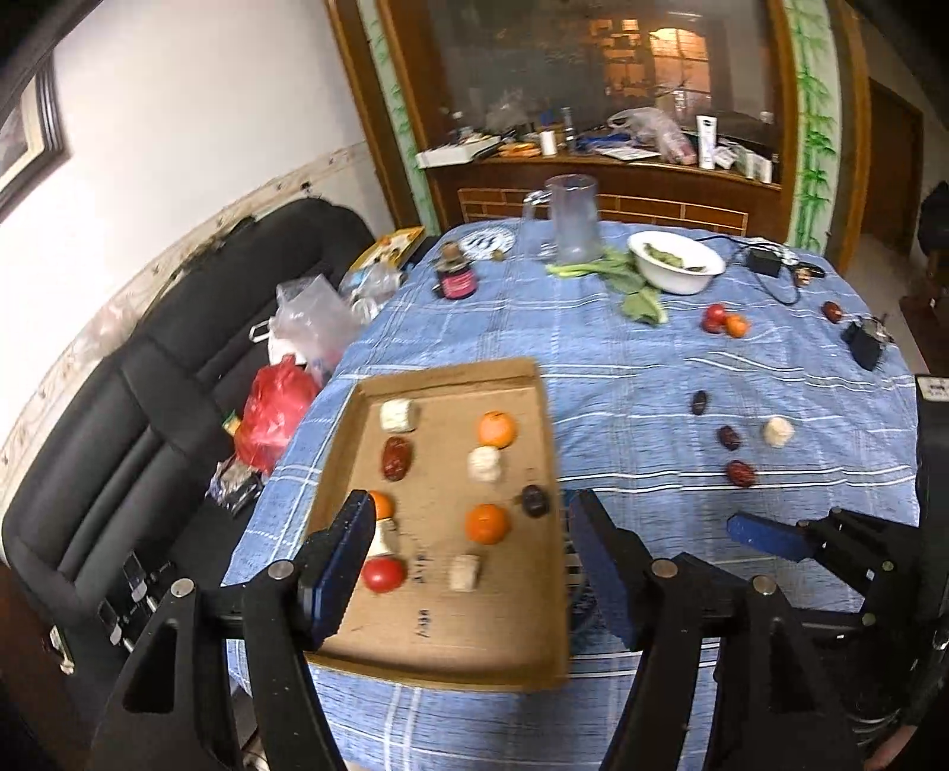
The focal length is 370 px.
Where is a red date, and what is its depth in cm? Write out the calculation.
Location: (395, 456)
Endpoints: (391, 482), (401, 436)
Size in pixels = √((401 - 391)² + (482 - 436)²) = 47 px
Real size ≈ 4.5 cm
Distance from the camera = focal length · real size / size in pixels = 370 · 4.5 / 47 = 35.4 cm
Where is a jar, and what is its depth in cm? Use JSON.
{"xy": [455, 278], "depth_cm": 52.6}
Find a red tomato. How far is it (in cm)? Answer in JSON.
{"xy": [382, 574], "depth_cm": 25.2}
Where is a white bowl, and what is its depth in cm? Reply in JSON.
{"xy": [677, 270], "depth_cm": 40.8}
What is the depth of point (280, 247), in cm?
104.1
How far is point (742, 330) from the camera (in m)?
0.373
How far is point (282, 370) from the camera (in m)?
0.750
